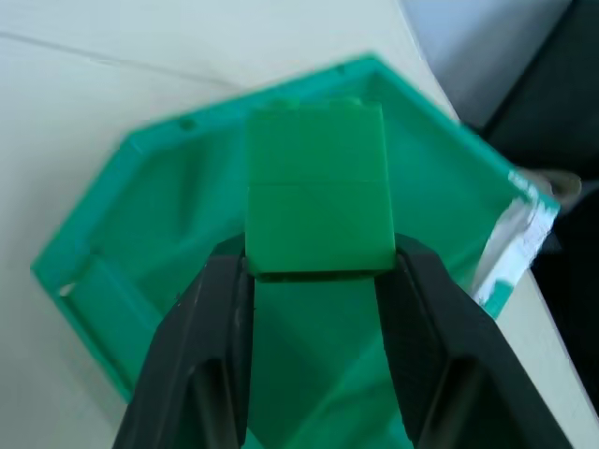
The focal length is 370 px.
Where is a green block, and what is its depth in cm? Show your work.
Location: (318, 192)
Edges: (248, 197), (388, 184)
Size in pixels = √((388 - 248)² + (197 - 184)²) = 141 px
Physical size ≈ 3.1 cm
Depth = focal length × physical size / size in pixels = 370 × 3.1 / 141 = 8.1 cm
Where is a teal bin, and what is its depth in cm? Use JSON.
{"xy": [85, 255], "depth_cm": 12.3}
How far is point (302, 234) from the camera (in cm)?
7.9
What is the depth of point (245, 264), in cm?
7.9
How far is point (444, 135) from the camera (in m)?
0.20
